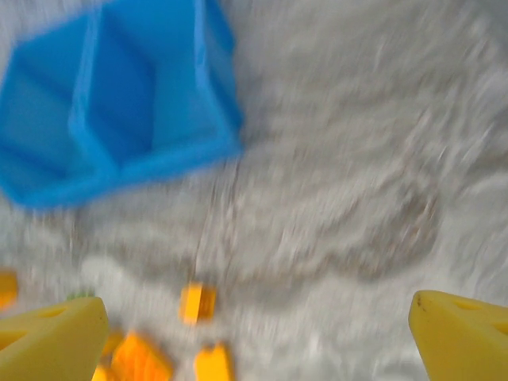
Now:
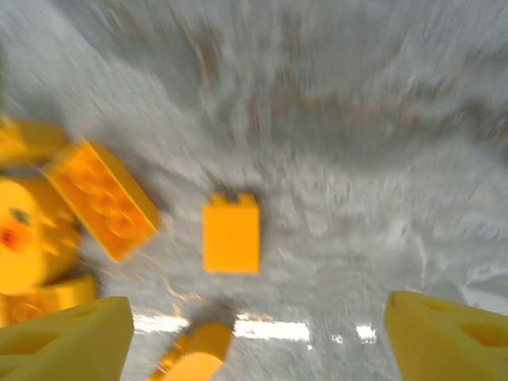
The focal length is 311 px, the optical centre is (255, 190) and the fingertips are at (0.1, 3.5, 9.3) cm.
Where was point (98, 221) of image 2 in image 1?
out of view
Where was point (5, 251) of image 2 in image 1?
out of view
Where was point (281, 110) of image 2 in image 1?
[230, 289]
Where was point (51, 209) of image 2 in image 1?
out of view
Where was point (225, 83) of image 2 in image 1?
[199, 281]
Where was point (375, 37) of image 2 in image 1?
[267, 237]
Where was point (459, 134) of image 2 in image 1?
[328, 274]
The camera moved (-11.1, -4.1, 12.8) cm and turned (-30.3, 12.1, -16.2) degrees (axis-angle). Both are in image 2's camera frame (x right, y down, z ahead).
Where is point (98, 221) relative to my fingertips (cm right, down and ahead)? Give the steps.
Same point in image 1: out of view, so can't triangulate
Depth ≈ 17.2 cm
Right of the camera = (x - centre x) × depth / focal length = (98 - 255) × 17.2 / 311 = -8.7 cm
Down from the camera = (y - centre y) × depth / focal length = (221 - 190) × 17.2 / 311 = 1.7 cm
From the fingertips = (right, down, depth) - fingertips = (-8.7, 1.7, 17.2) - (0.1, 3.5, 9.3) = (-8.8, -1.8, 7.9) cm
Between the fingers? no
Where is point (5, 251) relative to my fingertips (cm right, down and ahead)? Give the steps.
Same point in image 1: out of view, so can't triangulate
Depth ≈ 16.4 cm
Right of the camera = (x - centre x) × depth / focal length = (5 - 255) × 16.4 / 311 = -13.2 cm
Down from the camera = (y - centre y) × depth / focal length = (251 - 190) × 16.4 / 311 = 3.2 cm
From the fingertips = (right, down, depth) - fingertips = (-13.2, 3.2, 16.4) - (0.1, 3.5, 9.3) = (-13.3, -0.3, 7.1) cm
Between the fingers? no
